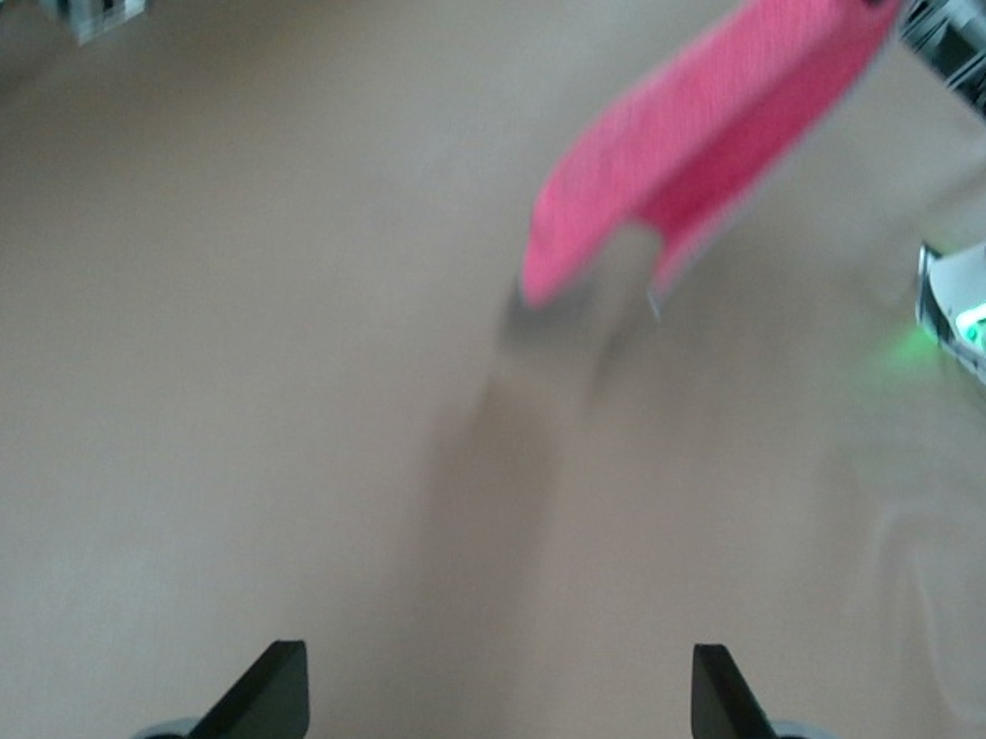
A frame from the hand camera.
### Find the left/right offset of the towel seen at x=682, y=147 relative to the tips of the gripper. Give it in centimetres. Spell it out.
Right by ten centimetres.

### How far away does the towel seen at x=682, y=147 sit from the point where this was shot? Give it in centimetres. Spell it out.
Forty-one centimetres.

